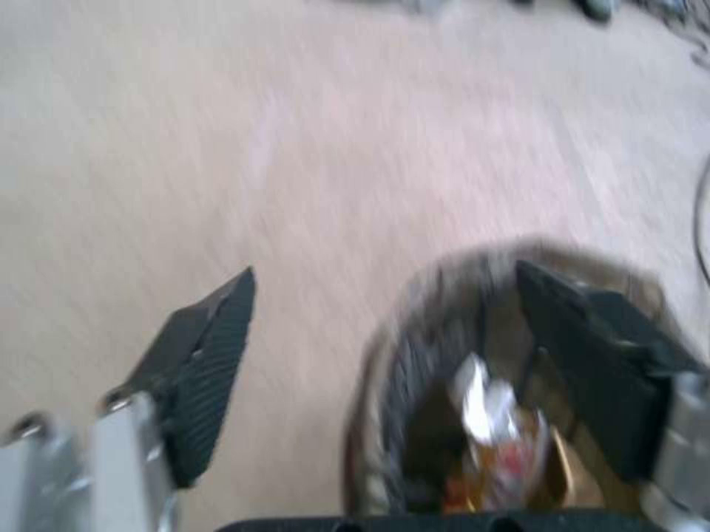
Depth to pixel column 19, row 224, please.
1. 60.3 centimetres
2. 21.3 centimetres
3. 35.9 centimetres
1. 60.3 centimetres
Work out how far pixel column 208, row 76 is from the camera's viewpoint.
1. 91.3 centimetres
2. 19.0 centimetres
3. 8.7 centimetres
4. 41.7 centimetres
1. 91.3 centimetres
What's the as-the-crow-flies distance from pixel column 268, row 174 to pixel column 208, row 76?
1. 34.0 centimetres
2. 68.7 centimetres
1. 34.0 centimetres
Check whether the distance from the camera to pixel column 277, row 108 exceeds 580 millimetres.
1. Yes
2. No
1. Yes
